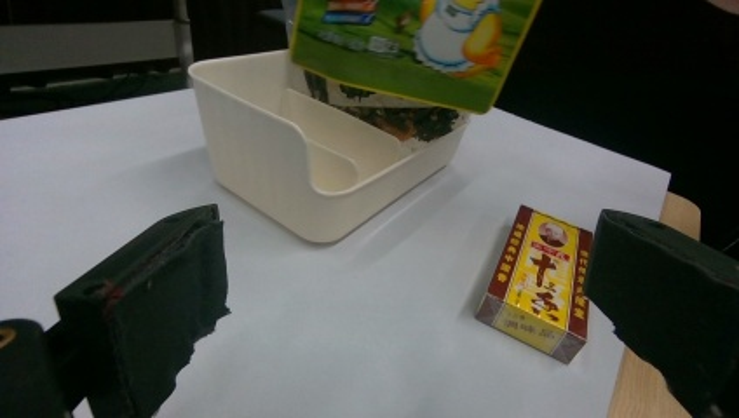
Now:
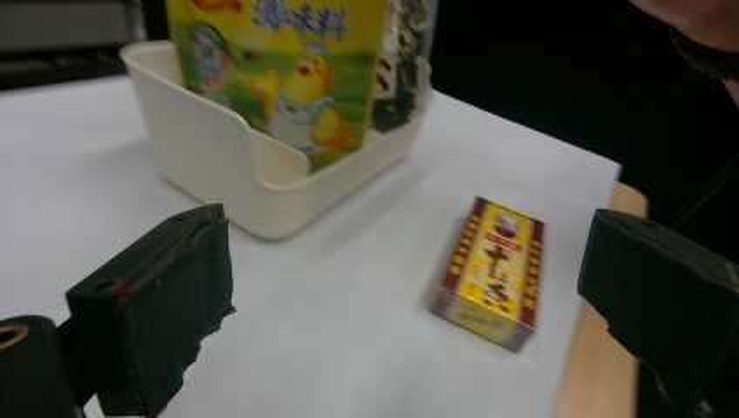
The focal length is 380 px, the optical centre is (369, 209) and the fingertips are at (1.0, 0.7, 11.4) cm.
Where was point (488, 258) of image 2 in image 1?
[535, 266]
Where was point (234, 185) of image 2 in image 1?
[287, 191]
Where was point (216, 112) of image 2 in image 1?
[273, 121]
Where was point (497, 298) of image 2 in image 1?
[546, 307]
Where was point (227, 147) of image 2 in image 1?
[285, 154]
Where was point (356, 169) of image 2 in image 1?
[401, 177]
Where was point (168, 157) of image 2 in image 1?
[224, 165]
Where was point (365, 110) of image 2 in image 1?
[409, 120]
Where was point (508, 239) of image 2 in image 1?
[554, 248]
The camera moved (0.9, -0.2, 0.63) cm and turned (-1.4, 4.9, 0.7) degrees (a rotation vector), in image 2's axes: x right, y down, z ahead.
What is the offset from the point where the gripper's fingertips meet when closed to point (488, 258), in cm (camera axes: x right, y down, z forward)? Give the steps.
Same point in image 1: (535, 266)
Lens distortion: small
Corrected for the turn = (535, 266) rotated by (1.4, -4.9, -0.7) degrees = (498, 253)
Parallax in x = 498 - 488 = 10 px
Pixels from centre = 498 - 369 = 129 px
Depth = (focal length * move right - pixels from centre * move ahead) / parallax = (380 * 0.9 - 129 * 0.63) / 10 = (342 - 81.27) / 10 = 260.73 / 10 = 26.1 cm
Right of the camera = (x - centre x) * depth / focal length = (488 - 369) * 26.1 / 380 = 8.2 cm
Down from the camera = (y - centre y) * depth / focal length = (258 - 209) * 26.1 / 380 = 3.4 cm
From the fingertips = (right, down, depth) - fingertips = (8.2, 3.4, 26.1) - (1.0, 0.7, 11.4) = (7.2, 2.7, 14.7) cm
Between the fingers? no
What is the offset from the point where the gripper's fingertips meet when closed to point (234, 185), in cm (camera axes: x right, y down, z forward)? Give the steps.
Same point in image 1: (287, 191)
Lens distortion: small
Corrected for the turn = (287, 191) rotated by (1.4, -4.9, -0.7) degrees = (252, 182)
Parallax in x = 252 - 234 = 18 px
Pixels from centre = 252 - 369 = -117 px
Depth = (focal length * move right - pixels from centre * move ahead) / parallax = (380 * 0.9 - (-117) * 0.63) / 18 = (342 - (-73.71)) / 18 = 415.71 / 18 = 23.1 cm
Right of the camera = (x - centre x) * depth / focal length = (234 - 369) * 23.1 / 380 = -8.2 cm
Down from the camera = (y - centre y) * depth / focal length = (185 - 209) * 23.1 / 380 = -1.5 cm
From the fingertips = (right, down, depth) - fingertips = (-8.2, -1.5, 23.1) - (1.0, 0.7, 11.4) = (-9.2, -2.2, 11.7) cm
Between the fingers? no
